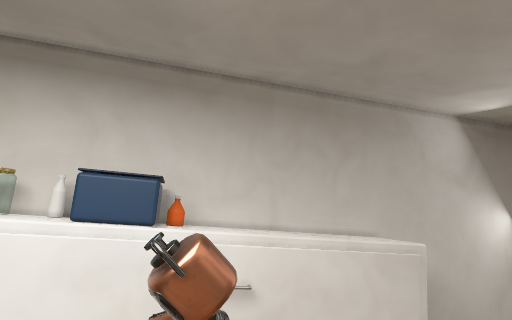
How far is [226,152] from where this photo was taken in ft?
6.541

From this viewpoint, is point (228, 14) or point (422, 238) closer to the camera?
point (228, 14)

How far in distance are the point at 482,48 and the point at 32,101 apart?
239.1 cm

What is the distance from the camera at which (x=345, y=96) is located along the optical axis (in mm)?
2275

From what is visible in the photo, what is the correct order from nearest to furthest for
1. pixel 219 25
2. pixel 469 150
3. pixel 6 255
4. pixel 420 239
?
pixel 6 255, pixel 219 25, pixel 420 239, pixel 469 150

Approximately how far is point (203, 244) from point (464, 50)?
67.41 inches

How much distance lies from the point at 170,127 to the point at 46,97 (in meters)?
0.696

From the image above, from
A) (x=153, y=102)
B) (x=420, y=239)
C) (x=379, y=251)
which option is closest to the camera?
(x=379, y=251)

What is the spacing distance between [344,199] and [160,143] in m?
1.262

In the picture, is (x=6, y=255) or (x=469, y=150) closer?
(x=6, y=255)

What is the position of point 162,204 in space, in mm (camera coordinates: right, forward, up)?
(-550, 1851, -262)

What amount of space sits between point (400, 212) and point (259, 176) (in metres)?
1.065

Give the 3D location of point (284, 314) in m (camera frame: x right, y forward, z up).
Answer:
(0.132, 1.463, -0.718)

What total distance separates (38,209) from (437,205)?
2.593 metres

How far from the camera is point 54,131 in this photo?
5.795 feet

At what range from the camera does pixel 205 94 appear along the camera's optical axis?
2017mm

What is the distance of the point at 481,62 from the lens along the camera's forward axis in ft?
5.537

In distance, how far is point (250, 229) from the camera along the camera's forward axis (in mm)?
1915

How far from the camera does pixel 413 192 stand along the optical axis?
7.534ft

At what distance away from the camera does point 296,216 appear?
204.6 cm

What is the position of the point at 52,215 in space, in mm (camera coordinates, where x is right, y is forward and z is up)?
(-1024, 1584, -279)

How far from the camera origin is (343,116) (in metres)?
2.246

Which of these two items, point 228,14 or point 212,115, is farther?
point 212,115
